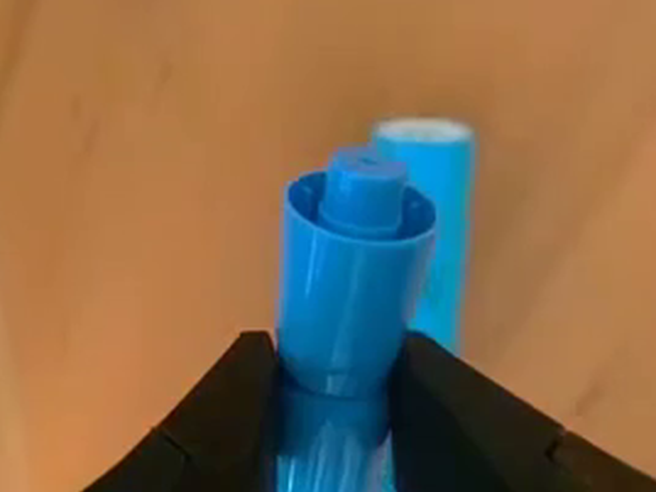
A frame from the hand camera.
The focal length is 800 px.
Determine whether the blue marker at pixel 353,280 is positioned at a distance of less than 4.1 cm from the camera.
No
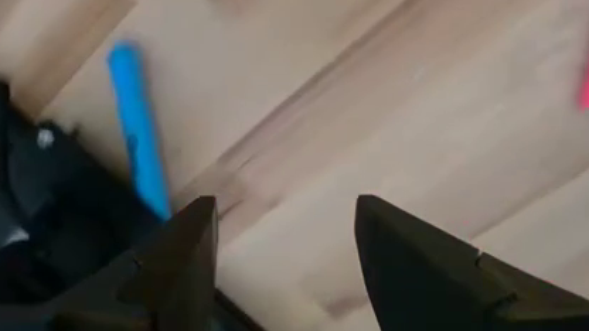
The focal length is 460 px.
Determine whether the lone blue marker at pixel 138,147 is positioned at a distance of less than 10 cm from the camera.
No
